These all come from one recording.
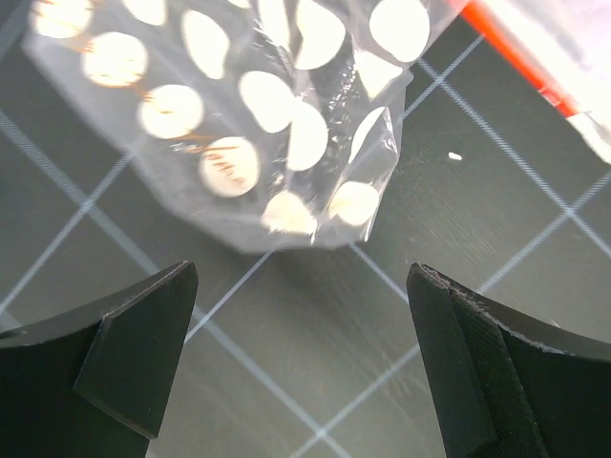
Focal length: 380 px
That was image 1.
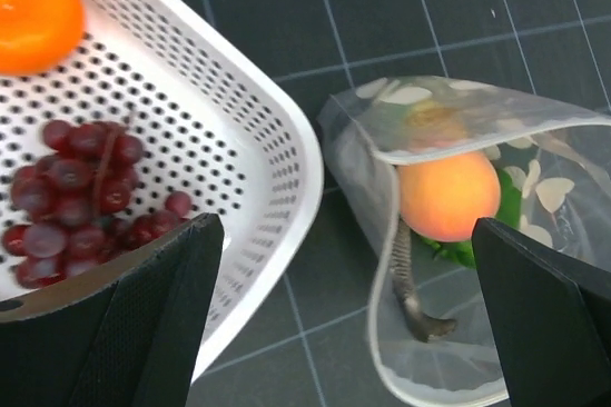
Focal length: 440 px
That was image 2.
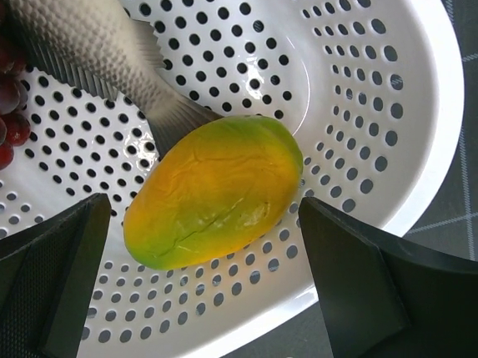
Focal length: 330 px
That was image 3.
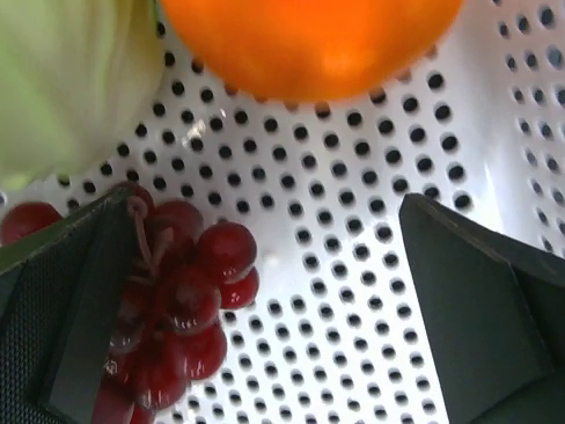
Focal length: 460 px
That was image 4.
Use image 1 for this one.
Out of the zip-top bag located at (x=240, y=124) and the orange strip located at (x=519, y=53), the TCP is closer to the zip-top bag.
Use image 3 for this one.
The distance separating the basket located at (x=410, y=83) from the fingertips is 9 cm.
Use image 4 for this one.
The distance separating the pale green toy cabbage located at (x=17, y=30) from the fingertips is 9 cm.
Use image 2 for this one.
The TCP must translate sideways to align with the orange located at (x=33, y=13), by 21 cm to the left.
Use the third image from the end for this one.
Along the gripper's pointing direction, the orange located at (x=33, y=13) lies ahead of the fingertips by 18 cm.
